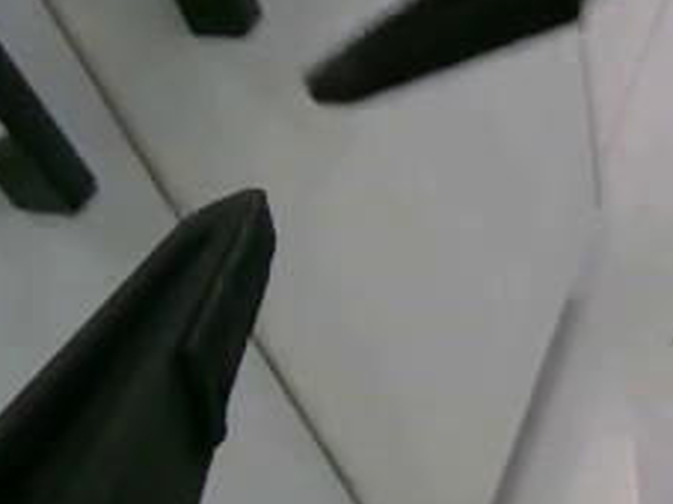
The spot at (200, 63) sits 36 centimetres from the camera.
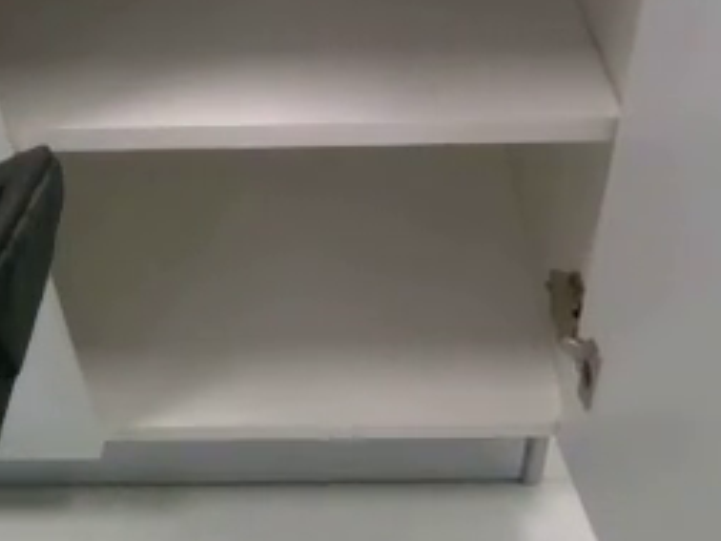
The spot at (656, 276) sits 55 centimetres from the camera.
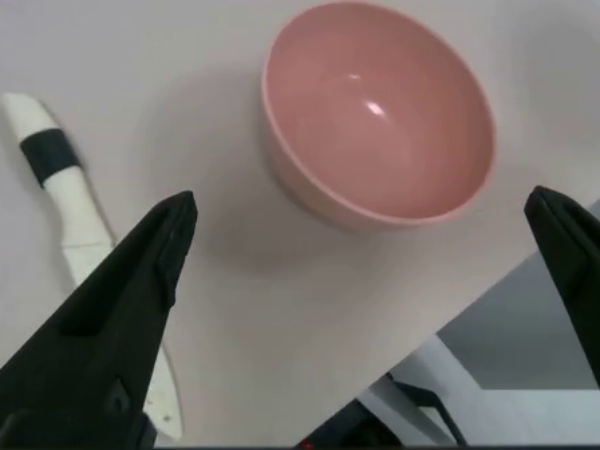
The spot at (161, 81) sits 30 centimetres from the camera.
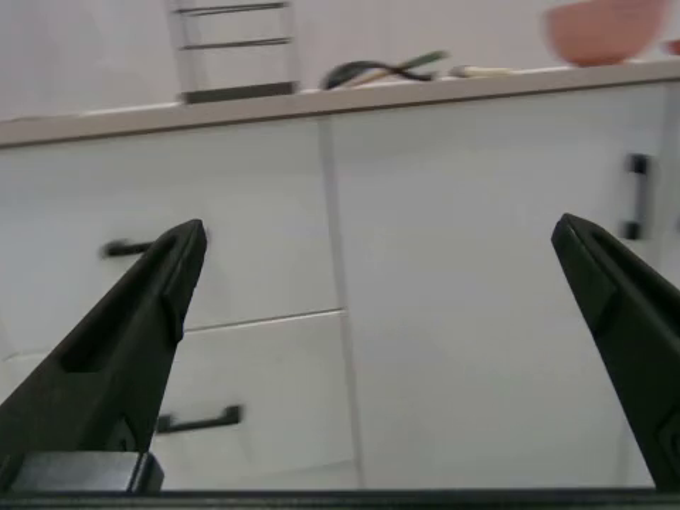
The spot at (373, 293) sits 54 centimetres from the camera.
